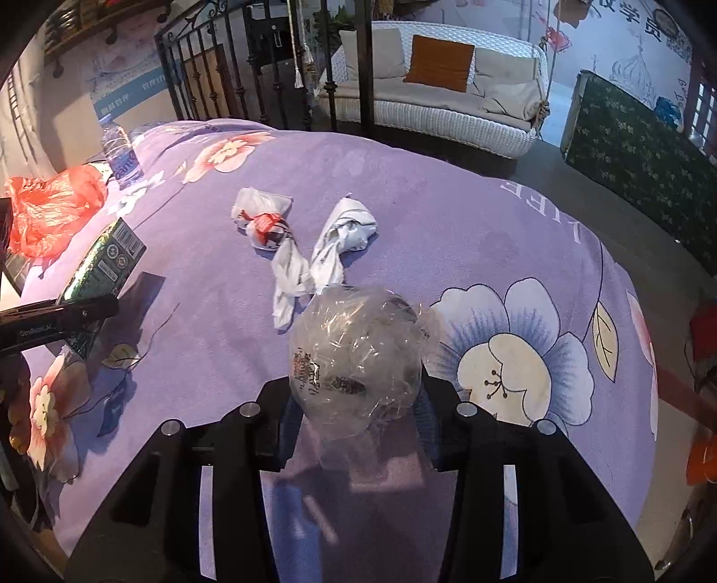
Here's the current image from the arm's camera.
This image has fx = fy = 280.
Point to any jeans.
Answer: The camera can't see the jeans from here.
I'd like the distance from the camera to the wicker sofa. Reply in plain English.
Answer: Looks like 94.0 cm.
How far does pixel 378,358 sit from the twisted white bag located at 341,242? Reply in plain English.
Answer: It comes to 11.9 cm.
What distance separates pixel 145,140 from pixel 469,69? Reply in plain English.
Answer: Roughly 152.1 cm.
